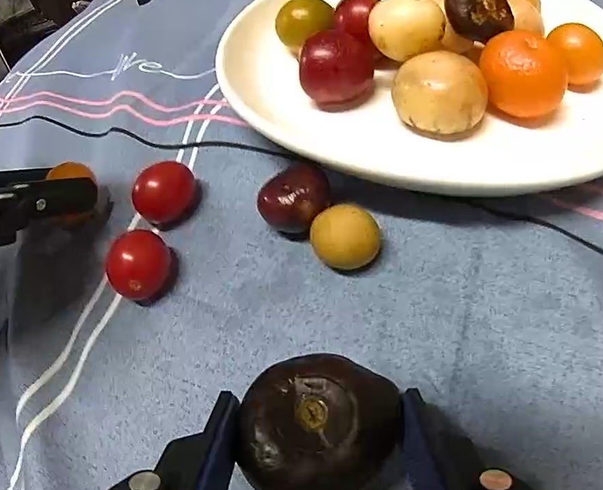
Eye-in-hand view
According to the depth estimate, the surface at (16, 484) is 140mm from the camera.
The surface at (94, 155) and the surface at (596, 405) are 301mm apart.
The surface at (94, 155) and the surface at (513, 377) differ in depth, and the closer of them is the surface at (513, 377).
